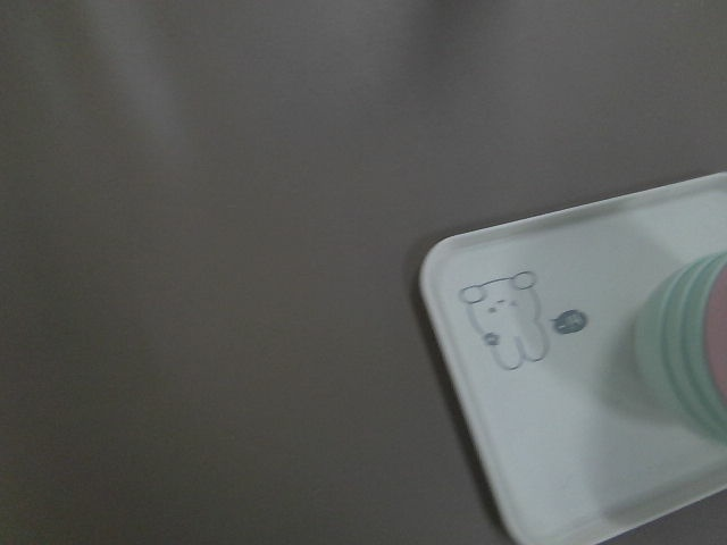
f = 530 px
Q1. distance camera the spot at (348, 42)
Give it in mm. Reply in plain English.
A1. Roughly 391mm.

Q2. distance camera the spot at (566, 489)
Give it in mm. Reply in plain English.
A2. Roughly 355mm.

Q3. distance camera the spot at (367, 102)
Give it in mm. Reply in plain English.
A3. Roughly 384mm.

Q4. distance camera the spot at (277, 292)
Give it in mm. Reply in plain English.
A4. Roughly 344mm.

